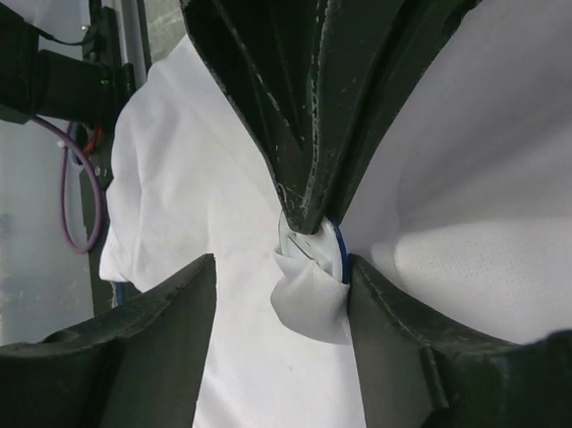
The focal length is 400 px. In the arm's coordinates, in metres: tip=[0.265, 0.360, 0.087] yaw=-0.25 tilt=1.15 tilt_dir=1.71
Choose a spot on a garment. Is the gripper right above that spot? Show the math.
Garment: pixel (490, 175)
Spot straight below the gripper: (281, 262)
Error right in the image ≈ 0.057 m
Error up in the image ≈ 0.036 m
Image right, in the arm's axes = (cos(yaw), sin(yaw)) = (cos(-0.25), sin(-0.25)) = (0.969, -0.247)
Image up, in the arm's axes = (-sin(yaw), cos(yaw)) = (0.247, 0.969)
Move = error right × image right + error up × image up = 0.057 × (0.969, -0.247) + 0.036 × (0.247, 0.969) = (0.064, 0.021) m
New position = tip + move = (0.265, 0.360) + (0.064, 0.021) = (0.329, 0.381) m
Length of the move = √(0.064² + 0.021²) = 0.067 m
Lined up (within 0.02 m)? 0.067 ≥ 0.02, so no
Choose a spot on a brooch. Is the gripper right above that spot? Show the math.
Brooch: pixel (340, 247)
Spot straight below the gripper: (281, 262)
Error right in the image ≈ 0.029 m
Error up in the image ≈ 0.004 m
Image right, in the arm's axes = (cos(yaw), sin(yaw)) = (cos(-0.25), sin(-0.25)) = (0.969, -0.247)
Image up, in the arm's axes = (-sin(yaw), cos(yaw)) = (0.247, 0.969)
Move = error right × image right + error up × image up = 0.029 × (0.969, -0.247) + 0.004 × (0.247, 0.969) = (0.029, -0.003) m
New position = tip + move = (0.265, 0.360) + (0.029, -0.003) = (0.294, 0.357) m
Length of the move = √(0.029² + (-0.003)²) = 0.029 m
Lined up (within 0.02 m)? 0.029 ≥ 0.02, so no
